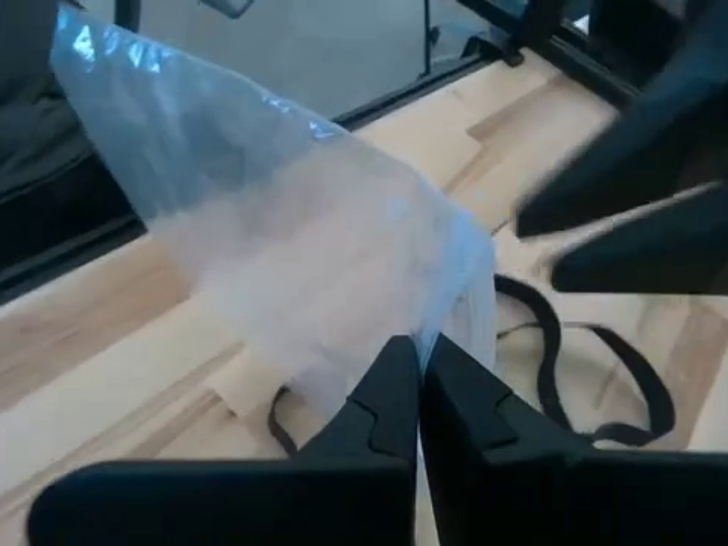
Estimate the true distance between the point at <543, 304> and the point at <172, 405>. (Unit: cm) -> ~24.0 cm.
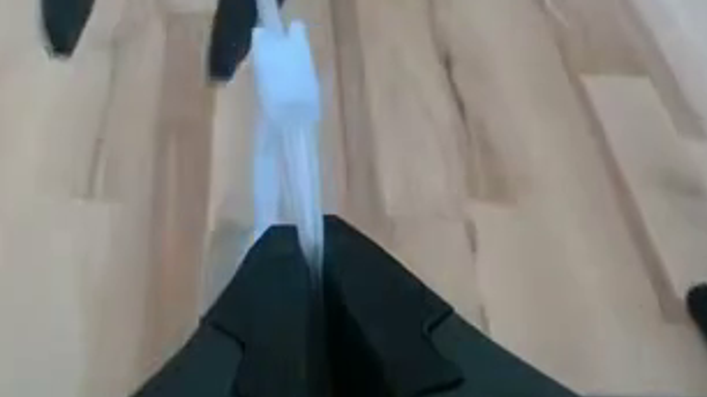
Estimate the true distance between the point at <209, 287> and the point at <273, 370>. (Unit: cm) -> ~27.6 cm.
